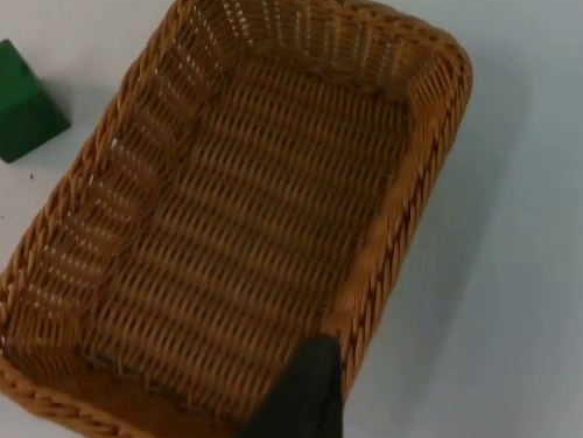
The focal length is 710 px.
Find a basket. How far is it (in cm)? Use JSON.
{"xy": [231, 219], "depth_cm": 45.8}
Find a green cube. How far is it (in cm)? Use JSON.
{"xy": [32, 119], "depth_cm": 46.1}
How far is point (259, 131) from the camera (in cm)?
48.1
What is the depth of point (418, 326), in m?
0.443
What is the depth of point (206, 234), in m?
0.453
